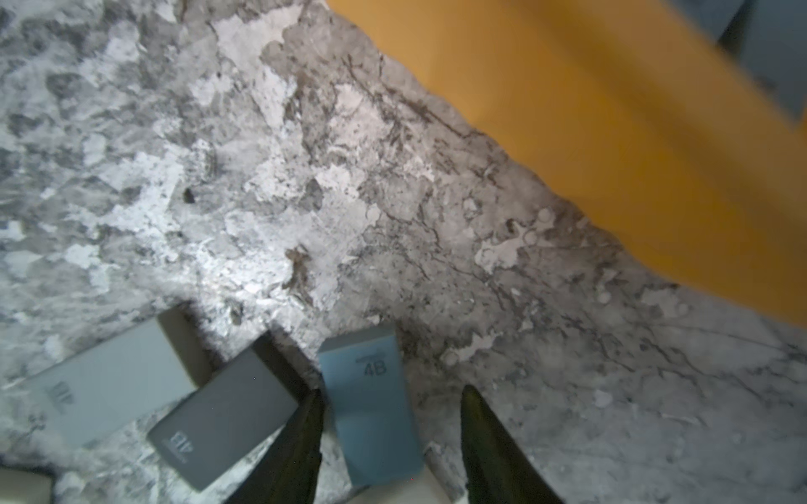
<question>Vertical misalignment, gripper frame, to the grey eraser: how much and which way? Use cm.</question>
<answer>Up: 1.7 cm</answer>
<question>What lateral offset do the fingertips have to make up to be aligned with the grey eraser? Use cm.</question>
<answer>Left: 8.6 cm</answer>
